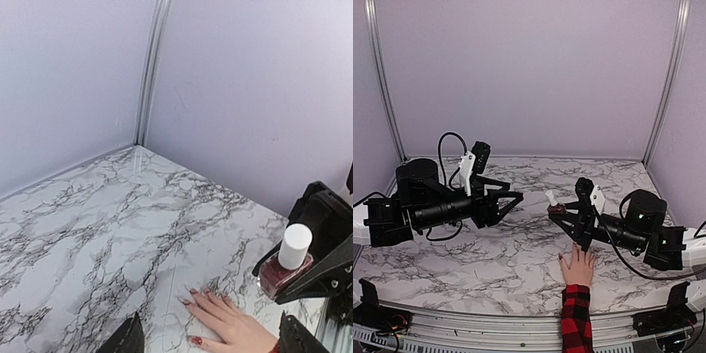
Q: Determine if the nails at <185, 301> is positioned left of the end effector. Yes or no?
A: yes
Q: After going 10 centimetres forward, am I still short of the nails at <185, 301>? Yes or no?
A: yes
